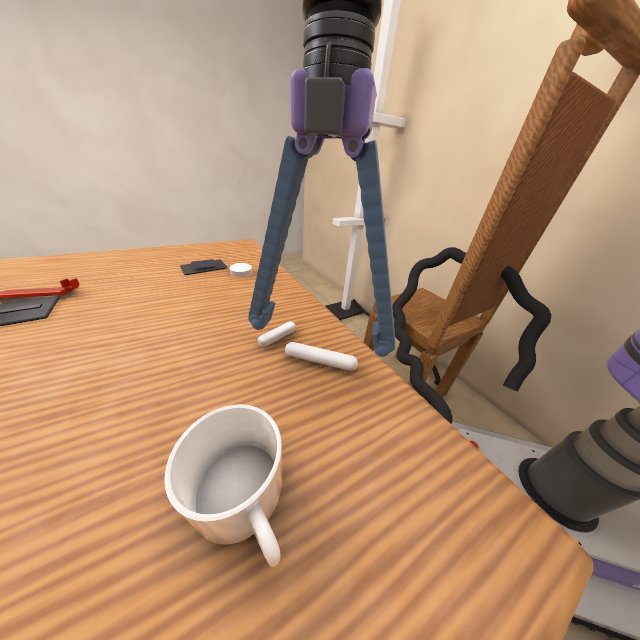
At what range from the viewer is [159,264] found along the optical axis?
2.448ft

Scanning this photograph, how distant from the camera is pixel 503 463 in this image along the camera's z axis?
791 millimetres

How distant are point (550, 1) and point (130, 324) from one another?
1657 mm

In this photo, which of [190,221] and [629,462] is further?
[190,221]

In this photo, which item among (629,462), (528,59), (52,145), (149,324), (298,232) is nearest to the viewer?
(149,324)

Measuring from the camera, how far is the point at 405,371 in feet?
4.74

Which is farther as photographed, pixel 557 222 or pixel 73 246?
pixel 73 246

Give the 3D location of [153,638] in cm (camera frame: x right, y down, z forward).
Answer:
(-13.0, 24.8, 17.7)

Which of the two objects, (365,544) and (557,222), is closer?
(365,544)

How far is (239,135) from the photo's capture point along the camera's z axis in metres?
2.15

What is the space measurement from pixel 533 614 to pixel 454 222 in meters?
1.40

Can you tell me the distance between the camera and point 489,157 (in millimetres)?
1026

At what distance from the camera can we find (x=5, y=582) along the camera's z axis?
0.19 metres

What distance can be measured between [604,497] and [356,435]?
77.7cm

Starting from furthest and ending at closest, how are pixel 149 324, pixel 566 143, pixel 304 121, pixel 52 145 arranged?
pixel 52 145 → pixel 566 143 → pixel 149 324 → pixel 304 121

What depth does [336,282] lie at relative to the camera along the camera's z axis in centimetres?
236.7

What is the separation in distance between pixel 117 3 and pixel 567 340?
3256 millimetres

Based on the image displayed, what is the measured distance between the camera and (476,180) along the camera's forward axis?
109.0 centimetres

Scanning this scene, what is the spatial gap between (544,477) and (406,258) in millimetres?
1242

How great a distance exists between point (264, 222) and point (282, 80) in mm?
1254

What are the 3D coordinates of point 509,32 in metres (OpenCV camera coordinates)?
(0.735, -1.116, 0.880)

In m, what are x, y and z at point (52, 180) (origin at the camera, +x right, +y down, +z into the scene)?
(-2.050, -1.069, 1.738)

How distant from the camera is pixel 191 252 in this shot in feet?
2.80
